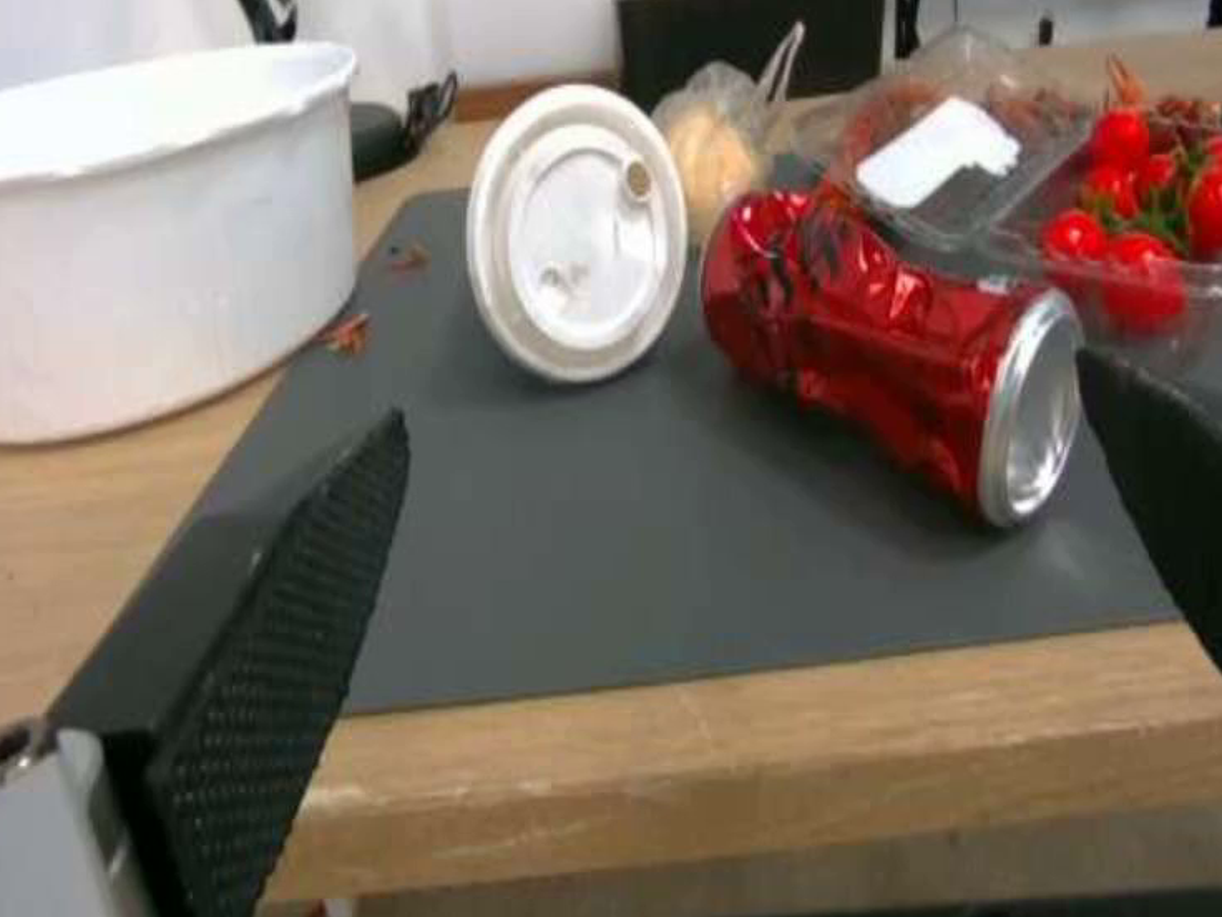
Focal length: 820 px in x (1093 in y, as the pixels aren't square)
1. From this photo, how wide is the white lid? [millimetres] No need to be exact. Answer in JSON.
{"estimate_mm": 87}
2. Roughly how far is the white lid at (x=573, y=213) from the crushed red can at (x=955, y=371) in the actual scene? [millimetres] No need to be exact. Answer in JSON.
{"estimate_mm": 153}
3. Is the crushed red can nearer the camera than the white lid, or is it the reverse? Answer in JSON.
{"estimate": "crushed red can"}
